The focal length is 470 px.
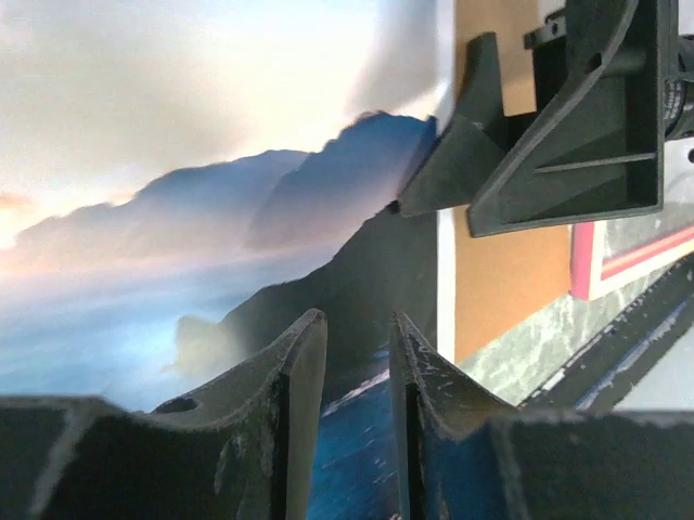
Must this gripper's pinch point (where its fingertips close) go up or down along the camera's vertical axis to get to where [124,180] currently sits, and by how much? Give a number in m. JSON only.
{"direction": "up", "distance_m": 0.055}

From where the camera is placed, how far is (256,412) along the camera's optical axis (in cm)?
7.3

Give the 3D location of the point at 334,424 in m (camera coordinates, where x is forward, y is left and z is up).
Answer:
(0.299, 0.007, -0.105)

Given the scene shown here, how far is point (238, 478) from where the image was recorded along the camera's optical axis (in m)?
0.06

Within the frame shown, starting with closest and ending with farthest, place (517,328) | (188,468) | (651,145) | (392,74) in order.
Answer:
(188,468), (651,145), (392,74), (517,328)

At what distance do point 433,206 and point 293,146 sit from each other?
0.09m

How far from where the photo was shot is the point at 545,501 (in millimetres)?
29

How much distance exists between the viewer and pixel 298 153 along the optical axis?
0.26 meters

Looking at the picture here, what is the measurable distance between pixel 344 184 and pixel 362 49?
2.97 inches

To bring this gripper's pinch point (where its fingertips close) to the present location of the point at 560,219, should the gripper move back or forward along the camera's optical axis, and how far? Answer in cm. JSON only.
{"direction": "forward", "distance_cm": 4.3}

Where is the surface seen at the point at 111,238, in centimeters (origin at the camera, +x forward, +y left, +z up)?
(22.2, 10.8, 1.0)

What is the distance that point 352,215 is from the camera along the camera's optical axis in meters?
0.28

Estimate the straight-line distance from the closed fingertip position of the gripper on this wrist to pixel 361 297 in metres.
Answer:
0.15

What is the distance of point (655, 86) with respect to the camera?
0.17m

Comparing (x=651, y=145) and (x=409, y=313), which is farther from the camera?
(x=409, y=313)

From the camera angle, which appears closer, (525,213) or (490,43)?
(525,213)

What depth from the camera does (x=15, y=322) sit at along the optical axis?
21.2 cm

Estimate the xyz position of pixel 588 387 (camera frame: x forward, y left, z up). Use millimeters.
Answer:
(482, -259, -136)

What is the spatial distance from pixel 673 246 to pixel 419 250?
13.79 inches

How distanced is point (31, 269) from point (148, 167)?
0.216 ft

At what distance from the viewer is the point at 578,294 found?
1.373 feet

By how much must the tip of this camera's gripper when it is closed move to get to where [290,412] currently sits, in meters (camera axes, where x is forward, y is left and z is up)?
(-0.057, 0.014, -0.012)

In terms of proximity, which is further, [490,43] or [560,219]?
[490,43]

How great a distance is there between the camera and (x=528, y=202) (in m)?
0.19

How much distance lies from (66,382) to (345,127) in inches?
7.55

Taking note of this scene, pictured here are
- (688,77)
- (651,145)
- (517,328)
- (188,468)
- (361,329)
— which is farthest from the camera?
(517,328)

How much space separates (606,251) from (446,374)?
1.389 ft
